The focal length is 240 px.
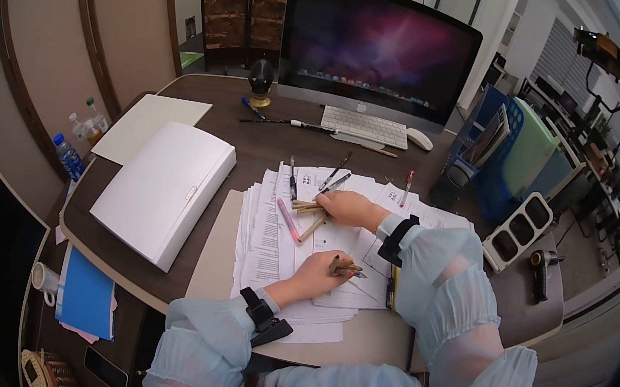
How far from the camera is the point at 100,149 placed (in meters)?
0.512

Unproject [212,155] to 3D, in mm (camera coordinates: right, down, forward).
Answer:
(-212, -81, 484)

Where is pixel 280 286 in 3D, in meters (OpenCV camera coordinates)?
(-0.047, 0.150, 0.361)

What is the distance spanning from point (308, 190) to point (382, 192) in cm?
18.9

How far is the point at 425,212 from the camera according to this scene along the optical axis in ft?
1.848

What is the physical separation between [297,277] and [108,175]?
0.527 m

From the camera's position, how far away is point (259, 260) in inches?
17.11

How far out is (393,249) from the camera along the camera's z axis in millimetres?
388

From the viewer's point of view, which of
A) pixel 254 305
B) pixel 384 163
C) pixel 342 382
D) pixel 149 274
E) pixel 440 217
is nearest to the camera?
pixel 342 382

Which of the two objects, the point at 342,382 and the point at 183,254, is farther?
the point at 183,254

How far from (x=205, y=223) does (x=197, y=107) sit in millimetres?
411

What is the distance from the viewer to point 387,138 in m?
0.704

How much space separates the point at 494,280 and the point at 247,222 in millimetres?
696

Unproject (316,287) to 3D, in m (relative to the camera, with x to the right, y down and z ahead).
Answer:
(0.011, 0.154, 0.370)

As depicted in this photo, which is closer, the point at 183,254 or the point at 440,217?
the point at 183,254

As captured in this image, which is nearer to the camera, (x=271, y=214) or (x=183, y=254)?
(x=183, y=254)

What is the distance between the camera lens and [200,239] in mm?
440

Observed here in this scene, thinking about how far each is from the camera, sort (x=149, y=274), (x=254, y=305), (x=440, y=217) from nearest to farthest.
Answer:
(x=254, y=305)
(x=149, y=274)
(x=440, y=217)

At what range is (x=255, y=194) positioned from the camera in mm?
523

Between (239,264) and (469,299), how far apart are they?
39.5 centimetres

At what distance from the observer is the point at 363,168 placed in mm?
624

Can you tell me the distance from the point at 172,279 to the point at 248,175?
29.3 centimetres

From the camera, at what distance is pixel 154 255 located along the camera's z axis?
35.1cm
